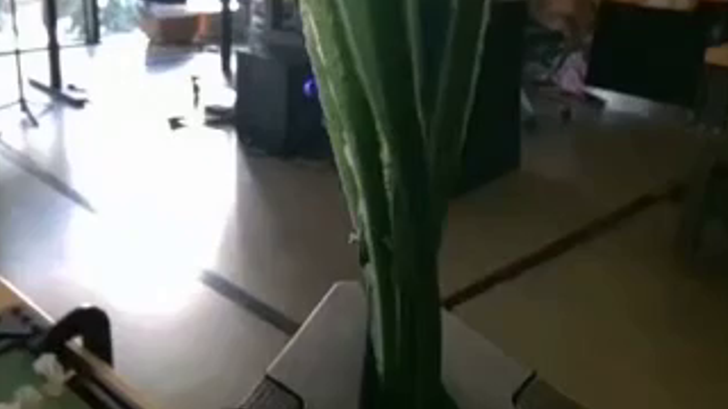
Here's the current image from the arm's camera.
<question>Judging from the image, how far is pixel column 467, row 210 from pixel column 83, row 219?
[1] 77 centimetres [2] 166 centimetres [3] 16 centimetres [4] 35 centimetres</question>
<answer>[2] 166 centimetres</answer>
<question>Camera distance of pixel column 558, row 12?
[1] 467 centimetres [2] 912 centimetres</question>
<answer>[1] 467 centimetres</answer>
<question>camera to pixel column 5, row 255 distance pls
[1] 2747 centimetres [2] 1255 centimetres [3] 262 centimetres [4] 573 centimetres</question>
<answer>[3] 262 centimetres</answer>
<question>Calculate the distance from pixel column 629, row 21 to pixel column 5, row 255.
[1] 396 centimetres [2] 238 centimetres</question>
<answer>[1] 396 centimetres</answer>
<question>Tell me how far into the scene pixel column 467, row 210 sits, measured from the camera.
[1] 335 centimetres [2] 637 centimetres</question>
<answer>[1] 335 centimetres</answer>
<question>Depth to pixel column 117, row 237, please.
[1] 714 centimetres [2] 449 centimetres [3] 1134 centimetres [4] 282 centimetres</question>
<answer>[4] 282 centimetres</answer>
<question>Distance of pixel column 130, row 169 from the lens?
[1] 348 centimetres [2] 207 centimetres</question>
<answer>[1] 348 centimetres</answer>
